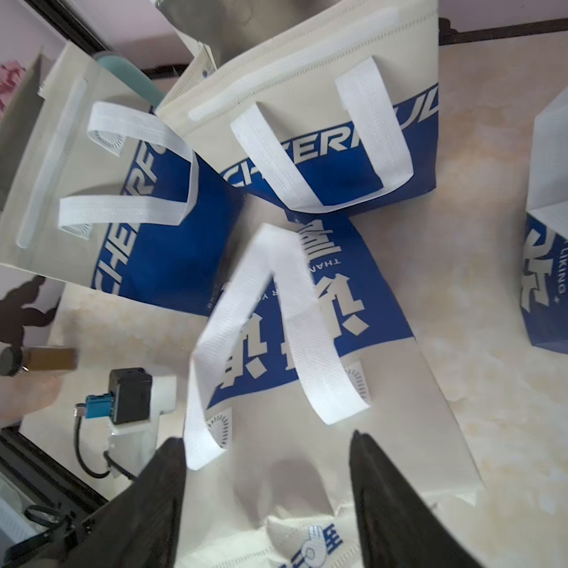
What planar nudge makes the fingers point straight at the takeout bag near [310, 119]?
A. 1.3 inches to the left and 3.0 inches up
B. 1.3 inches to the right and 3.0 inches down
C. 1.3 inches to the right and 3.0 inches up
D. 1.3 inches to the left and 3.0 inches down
C
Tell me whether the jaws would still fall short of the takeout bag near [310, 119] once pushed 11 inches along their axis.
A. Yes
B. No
B
